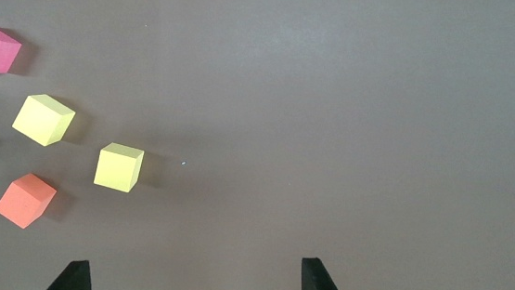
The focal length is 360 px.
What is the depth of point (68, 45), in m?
0.623
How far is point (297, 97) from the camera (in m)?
0.628
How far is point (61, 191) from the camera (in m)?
0.667
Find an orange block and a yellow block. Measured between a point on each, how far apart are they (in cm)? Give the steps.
Orange block: pixel (29, 195), depth: about 60.9 cm
Yellow block: pixel (44, 119), depth: about 58.5 cm
Offset in the image plane: about 13.4 cm
Depth offset = 60.9 - 58.5 = 2.4 cm
Straight-line distance = sqrt(offset in the image plane^2 + depth offset^2) = sqrt(13.4^2 + 2.4^2) = 13.6 cm
